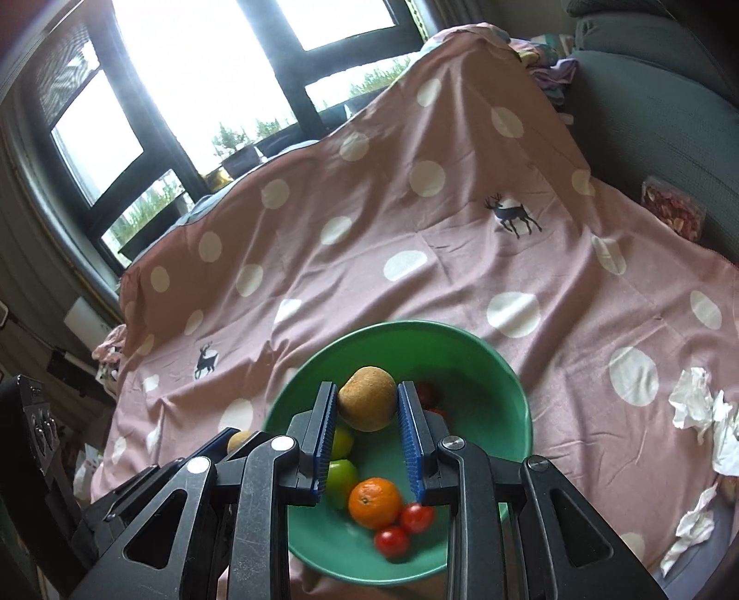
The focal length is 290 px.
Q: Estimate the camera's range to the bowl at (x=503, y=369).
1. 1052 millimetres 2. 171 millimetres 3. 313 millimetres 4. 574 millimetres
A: 2
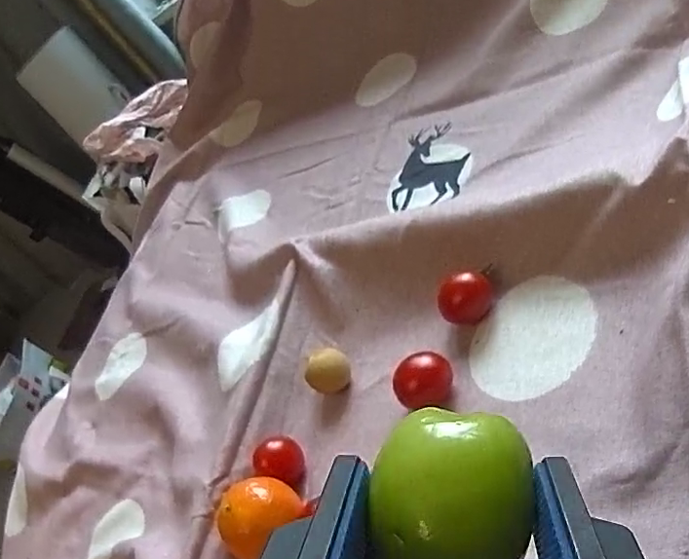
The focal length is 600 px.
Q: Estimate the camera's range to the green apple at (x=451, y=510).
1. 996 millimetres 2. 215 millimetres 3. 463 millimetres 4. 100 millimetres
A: 4
